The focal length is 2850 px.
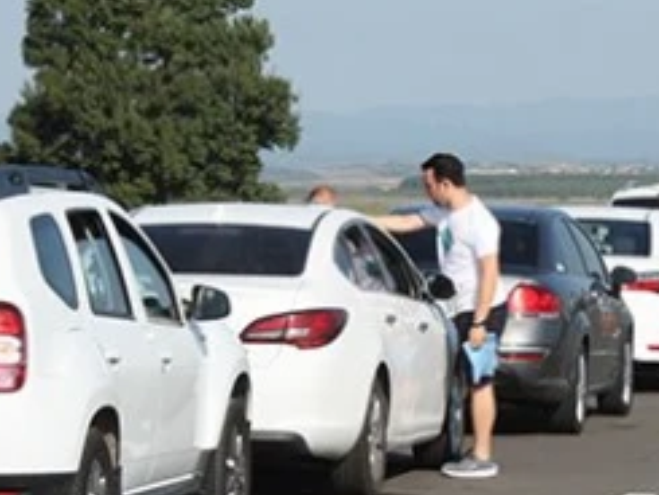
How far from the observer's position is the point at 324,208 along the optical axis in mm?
14656

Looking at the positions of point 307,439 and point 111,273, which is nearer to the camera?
point 111,273

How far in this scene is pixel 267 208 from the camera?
14727 millimetres

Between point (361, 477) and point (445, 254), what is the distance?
103 inches

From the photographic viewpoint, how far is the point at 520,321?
1825 centimetres

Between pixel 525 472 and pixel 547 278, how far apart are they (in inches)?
92.7

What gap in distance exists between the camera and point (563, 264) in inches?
747

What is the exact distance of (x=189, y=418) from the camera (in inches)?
475

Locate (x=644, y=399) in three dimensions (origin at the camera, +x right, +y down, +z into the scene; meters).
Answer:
(2.46, 1.19, 22.27)

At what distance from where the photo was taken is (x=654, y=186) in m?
28.0

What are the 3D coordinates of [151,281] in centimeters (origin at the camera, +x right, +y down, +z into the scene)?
(-75, 14, 1207)

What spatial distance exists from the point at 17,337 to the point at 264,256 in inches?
161

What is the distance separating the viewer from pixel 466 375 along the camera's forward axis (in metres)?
16.3

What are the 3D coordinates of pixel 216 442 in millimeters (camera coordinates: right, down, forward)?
(-487, 841, 12309)

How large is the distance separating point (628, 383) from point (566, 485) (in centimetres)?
492

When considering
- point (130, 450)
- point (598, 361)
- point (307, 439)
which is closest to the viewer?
point (130, 450)

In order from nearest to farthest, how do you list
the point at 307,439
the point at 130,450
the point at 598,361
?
the point at 130,450 → the point at 307,439 → the point at 598,361

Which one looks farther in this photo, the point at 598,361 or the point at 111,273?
the point at 598,361

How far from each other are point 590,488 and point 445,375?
1.14 metres

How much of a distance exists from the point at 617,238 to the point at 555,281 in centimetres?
399

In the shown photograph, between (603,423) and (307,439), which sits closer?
(307,439)

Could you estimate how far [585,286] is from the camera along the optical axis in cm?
1896

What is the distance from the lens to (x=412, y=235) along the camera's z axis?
19086mm
